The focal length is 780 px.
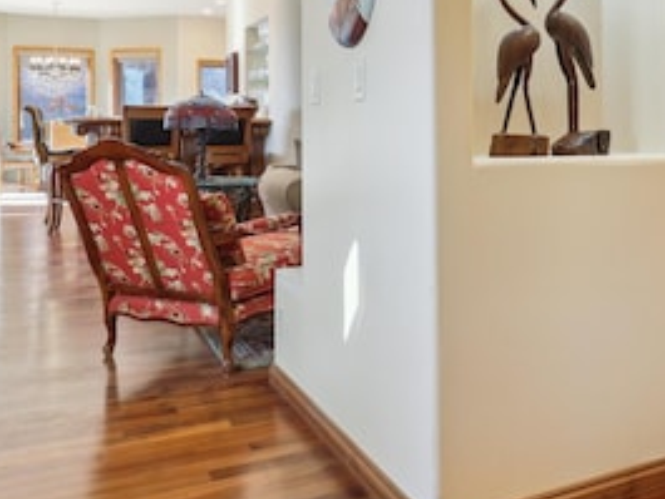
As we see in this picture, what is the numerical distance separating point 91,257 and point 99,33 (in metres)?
11.5

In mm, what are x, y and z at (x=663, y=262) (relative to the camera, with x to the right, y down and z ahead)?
(926, 44, 2077)

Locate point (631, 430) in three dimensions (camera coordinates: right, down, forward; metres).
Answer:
(0.83, 0.50, 2.12)

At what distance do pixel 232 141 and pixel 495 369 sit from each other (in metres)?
5.69

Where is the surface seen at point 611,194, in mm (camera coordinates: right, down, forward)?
(745, -142, 1995)

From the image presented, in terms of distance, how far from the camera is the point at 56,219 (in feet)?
27.2

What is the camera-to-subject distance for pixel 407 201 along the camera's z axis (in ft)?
6.51

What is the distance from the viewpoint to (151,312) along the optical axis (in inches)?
150

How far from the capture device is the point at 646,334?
6.88 ft

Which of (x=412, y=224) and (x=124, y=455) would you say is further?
(x=124, y=455)

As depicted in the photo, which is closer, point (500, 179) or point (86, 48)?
point (500, 179)

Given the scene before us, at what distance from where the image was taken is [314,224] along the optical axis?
2.77 metres

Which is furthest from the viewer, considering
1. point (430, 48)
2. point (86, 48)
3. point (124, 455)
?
point (86, 48)

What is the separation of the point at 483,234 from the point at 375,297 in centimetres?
46

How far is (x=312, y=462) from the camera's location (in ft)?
8.49

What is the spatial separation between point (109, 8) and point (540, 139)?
12447mm

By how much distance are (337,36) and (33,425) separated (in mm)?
1750

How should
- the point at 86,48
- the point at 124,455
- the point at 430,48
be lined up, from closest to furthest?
the point at 430,48 → the point at 124,455 → the point at 86,48

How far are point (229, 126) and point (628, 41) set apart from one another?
291cm

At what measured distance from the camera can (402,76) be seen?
197 centimetres

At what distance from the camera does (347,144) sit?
242 centimetres

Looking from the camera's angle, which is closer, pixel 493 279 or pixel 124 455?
pixel 493 279

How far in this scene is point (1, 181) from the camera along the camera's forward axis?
13089 millimetres
